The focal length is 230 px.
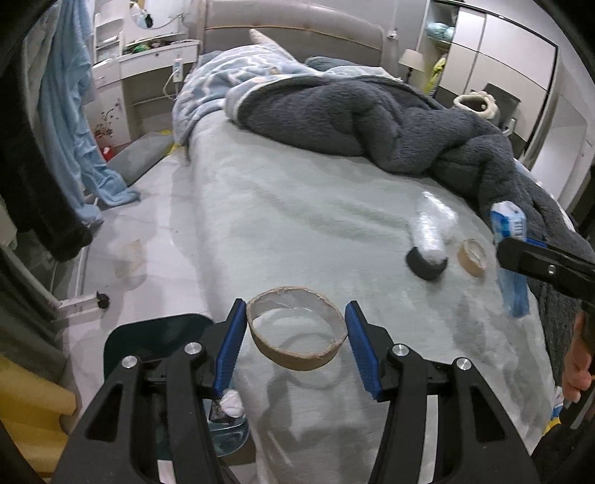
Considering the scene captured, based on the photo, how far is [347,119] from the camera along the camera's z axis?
12.18 inches

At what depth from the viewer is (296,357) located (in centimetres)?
10.0

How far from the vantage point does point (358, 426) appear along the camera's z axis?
120 millimetres

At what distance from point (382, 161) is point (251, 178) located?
0.729ft

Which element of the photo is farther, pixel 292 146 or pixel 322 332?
pixel 292 146

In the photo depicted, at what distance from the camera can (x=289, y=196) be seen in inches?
10.67

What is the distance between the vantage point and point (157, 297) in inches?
23.57

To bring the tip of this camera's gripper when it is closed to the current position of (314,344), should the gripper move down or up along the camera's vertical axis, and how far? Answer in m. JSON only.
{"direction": "down", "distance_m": 0.041}

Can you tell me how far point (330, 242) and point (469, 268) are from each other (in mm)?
183

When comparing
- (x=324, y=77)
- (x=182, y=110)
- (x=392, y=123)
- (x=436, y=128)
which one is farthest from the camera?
(x=182, y=110)

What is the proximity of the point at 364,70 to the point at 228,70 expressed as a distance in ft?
3.992

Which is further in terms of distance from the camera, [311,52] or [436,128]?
[311,52]

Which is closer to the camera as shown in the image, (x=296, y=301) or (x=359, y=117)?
(x=296, y=301)

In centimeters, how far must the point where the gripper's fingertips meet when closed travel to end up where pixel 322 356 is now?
3.7

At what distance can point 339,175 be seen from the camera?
0.317m

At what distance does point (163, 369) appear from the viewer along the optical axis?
0.066m

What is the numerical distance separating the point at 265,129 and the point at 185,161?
95.1cm

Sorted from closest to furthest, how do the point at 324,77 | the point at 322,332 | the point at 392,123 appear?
the point at 322,332
the point at 392,123
the point at 324,77

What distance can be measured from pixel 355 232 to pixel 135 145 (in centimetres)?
139.5

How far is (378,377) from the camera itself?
0.067 meters

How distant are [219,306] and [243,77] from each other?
0.589 meters

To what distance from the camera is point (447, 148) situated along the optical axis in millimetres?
313

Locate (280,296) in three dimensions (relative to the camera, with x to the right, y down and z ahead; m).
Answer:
(-0.009, 0.030, 0.133)

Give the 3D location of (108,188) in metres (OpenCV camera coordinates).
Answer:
(-0.906, -0.278, 0.803)

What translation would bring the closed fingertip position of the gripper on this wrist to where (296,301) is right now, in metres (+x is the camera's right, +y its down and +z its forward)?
(0.001, -0.001, 0.006)

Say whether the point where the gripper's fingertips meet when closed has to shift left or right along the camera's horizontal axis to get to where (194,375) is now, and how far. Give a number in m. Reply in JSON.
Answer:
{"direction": "left", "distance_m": 0.034}

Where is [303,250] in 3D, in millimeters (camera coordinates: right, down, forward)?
(8, 4, 223)
